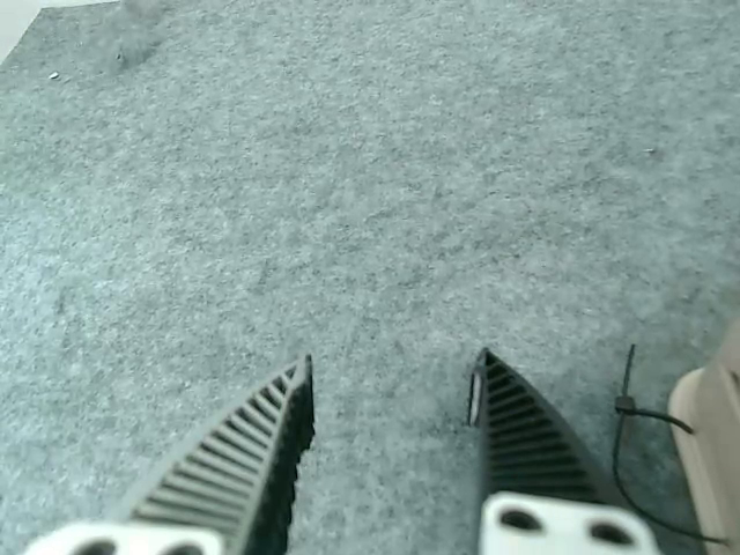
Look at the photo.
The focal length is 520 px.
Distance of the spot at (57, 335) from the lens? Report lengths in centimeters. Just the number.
25.2
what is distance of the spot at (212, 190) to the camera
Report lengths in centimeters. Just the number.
28.4
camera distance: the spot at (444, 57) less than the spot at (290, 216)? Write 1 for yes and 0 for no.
0
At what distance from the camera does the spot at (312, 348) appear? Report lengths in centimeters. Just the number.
21.7
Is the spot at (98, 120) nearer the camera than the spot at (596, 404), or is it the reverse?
spot at (596, 404)
